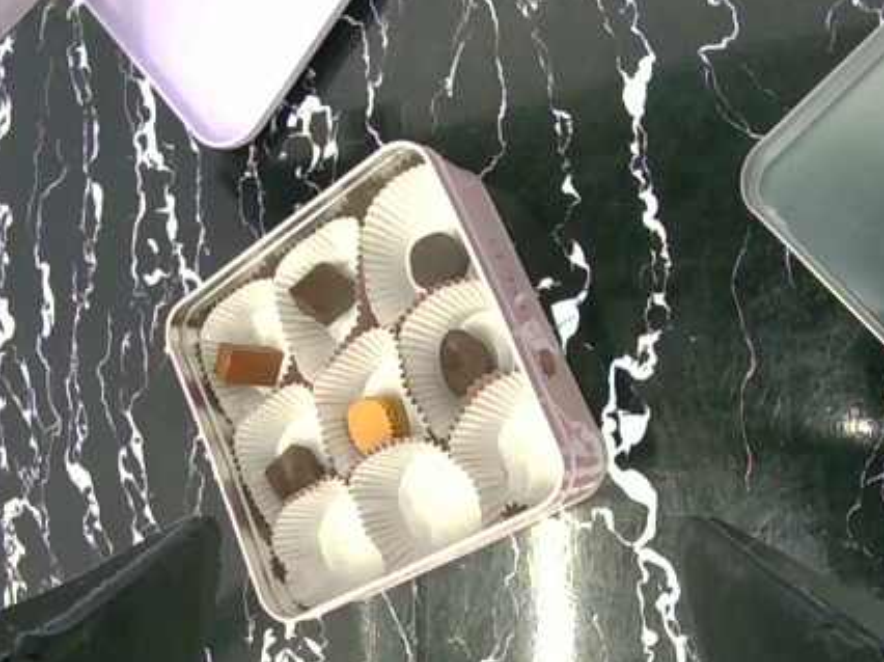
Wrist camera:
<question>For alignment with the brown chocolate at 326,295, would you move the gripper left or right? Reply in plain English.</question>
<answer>Compared with the jaws, the brown chocolate at 326,295 is off to the left.</answer>
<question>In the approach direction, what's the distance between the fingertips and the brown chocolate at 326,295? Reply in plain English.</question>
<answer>Moving straight along its axis, the tool tip reaches the level of the brown chocolate at 326,295 after 25.3 cm.</answer>
